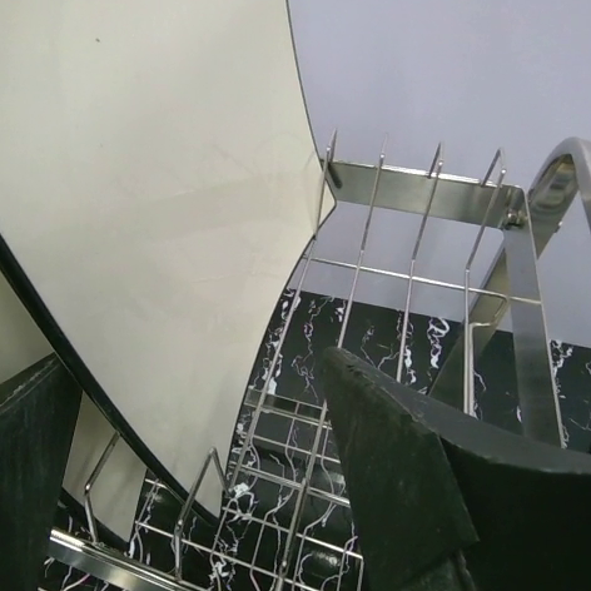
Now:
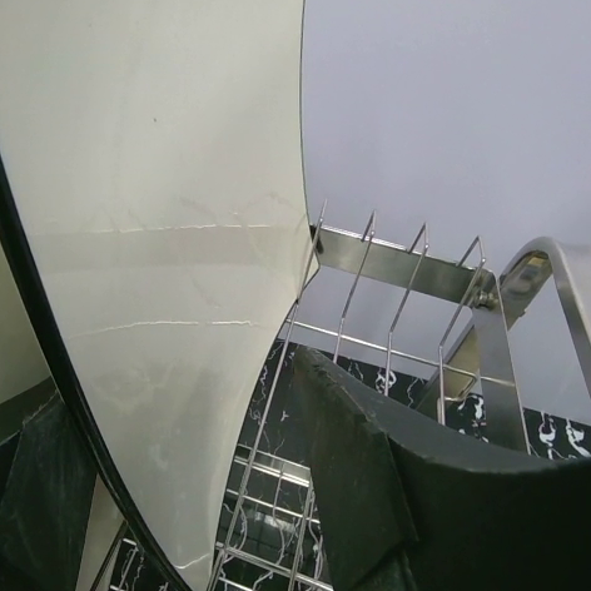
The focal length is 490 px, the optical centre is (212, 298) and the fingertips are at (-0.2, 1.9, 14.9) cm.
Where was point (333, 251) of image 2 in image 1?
[349, 184]
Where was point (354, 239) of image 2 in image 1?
[370, 169]
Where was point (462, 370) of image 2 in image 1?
[492, 292]
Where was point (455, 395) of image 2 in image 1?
[485, 320]
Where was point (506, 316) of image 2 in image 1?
[535, 234]
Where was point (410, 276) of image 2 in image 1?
[430, 201]
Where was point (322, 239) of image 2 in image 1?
[338, 173]
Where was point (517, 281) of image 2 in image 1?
[547, 192]
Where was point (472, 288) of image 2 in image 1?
[500, 208]
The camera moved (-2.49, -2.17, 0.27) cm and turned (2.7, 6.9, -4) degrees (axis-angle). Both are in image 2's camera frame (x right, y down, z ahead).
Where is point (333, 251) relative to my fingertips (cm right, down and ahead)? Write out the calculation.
Match in image 1: (349, 184)
Lens distortion: small
Without the rotation = (349, 184) rotated by (-2.7, -6.9, 4) degrees = (293, 218)
Disparity in x = 293 - 333 = -40 px
Pixels from centre = 293 - 212 = 81 px
Depth = (focal length × move right - pixels from centre × move ahead) / disparity = (490 × (-2.49) - 81 × 0.27) / (-40) = (-1220.1 - 21.87) / (-40) = -1241.97 / (-40) = 31.0 cm
Right of the camera = (x - centre x) × depth / focal length = (333 - 212) × 31.0 / 490 = 7.7 cm
Down from the camera = (y - centre y) × depth / focal length = (251 - 298) × 31.0 / 490 = -3.0 cm
From the fingertips = (right, down, depth) - fingertips = (7.7, -3.0, 31.0) - (-0.2, 1.9, 14.9) = (7.9, -4.9, 16.1) cm
Is that point where the fingertips would close? no
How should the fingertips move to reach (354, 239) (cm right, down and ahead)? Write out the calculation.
Match in image 1: (370, 169)
Lens distortion: small
Without the rotation = (370, 169) rotated by (-2.7, -6.9, 4) degrees = (313, 206)
Disparity in x = 313 - 354 = -41 px
Pixels from centre = 313 - 212 = 101 px
Depth = (focal length × move right - pixels from centre × move ahead) / disparity = (490 × (-2.49) - 101 × 0.27) / (-41) = (-1220.1 - 27.27) / (-41) = -1247.37 / (-41) = 30.4 cm
Right of the camera = (x - centre x) × depth / focal length = (354 - 212) × 30.4 / 490 = 8.8 cm
Down from the camera = (y - centre y) × depth / focal length = (239 - 298) × 30.4 / 490 = -3.7 cm
From the fingertips = (right, down, depth) - fingertips = (8.8, -3.7, 30.4) - (-0.2, 1.9, 14.9) = (9.0, -5.6, 15.5) cm
Is that point where the fingertips would close? no
